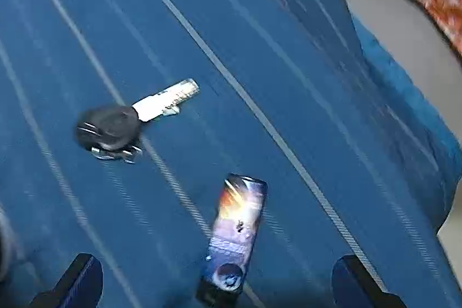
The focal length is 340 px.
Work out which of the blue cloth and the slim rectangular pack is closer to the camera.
the slim rectangular pack
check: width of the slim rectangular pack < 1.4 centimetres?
no
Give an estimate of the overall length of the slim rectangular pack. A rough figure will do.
approx. 8 centimetres
